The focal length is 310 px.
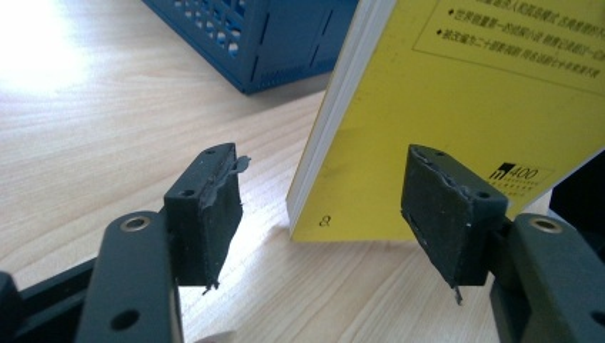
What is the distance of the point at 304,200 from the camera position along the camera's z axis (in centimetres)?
17.3

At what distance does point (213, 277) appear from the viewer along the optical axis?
0.085m

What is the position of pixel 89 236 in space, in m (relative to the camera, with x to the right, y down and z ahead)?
(-0.111, 0.034, 0.160)

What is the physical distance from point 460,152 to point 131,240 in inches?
6.11

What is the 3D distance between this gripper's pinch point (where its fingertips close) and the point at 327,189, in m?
0.055

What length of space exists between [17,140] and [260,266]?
0.532 ft

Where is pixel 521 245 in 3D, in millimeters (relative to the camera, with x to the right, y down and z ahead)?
(48, 16, 67)

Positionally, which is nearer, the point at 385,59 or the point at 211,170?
the point at 211,170

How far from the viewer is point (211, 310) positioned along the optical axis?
0.512 feet

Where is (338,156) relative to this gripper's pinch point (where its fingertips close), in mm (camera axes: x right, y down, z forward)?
(8, -15, 40)

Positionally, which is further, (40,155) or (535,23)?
(40,155)

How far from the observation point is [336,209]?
7.11 inches

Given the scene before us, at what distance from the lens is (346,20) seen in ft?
1.042

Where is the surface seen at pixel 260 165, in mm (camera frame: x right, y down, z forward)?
(-32, -5, 234)

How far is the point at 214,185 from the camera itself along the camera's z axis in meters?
0.088

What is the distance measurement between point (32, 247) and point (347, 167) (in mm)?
159

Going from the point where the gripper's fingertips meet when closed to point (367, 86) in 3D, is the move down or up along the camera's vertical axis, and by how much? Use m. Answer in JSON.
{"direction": "up", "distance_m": 0.043}

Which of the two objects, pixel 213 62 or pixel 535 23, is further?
pixel 213 62

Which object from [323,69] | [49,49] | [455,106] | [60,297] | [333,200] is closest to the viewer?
[60,297]

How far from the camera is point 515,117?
15.2cm

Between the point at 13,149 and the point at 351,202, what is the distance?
19.8 centimetres

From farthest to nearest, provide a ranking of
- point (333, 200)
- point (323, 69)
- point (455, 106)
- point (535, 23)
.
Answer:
point (323, 69)
point (333, 200)
point (455, 106)
point (535, 23)

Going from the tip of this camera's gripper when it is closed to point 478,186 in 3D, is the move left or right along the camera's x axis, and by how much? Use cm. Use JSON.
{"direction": "right", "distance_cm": 3.6}

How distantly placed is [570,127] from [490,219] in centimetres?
13.1

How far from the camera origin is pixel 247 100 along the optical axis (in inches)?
11.06

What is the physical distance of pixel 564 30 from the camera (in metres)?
0.123
